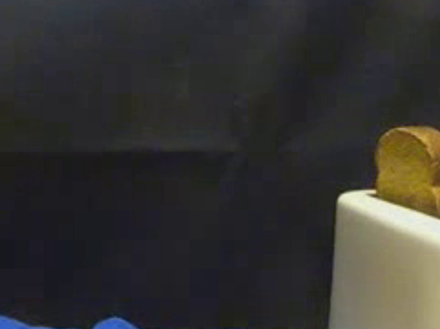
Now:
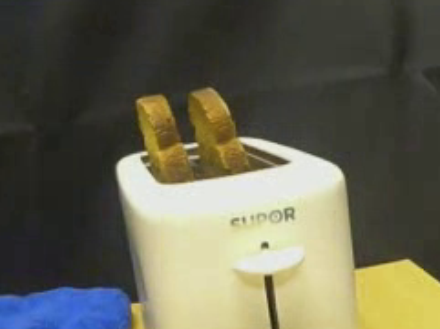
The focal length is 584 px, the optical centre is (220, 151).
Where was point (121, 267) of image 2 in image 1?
[312, 316]
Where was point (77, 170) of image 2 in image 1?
[274, 204]
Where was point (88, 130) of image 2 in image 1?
[298, 160]
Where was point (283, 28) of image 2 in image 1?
out of view
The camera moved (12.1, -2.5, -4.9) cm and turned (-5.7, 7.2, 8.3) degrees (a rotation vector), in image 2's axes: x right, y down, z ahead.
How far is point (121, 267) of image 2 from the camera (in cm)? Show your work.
In image 1: (312, 316)
Lens distortion: too large to triangulate
Depth ≈ 54.9 cm
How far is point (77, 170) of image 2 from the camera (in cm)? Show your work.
In image 1: (274, 204)
Lens distortion: too large to triangulate
Depth ≈ 52.5 cm
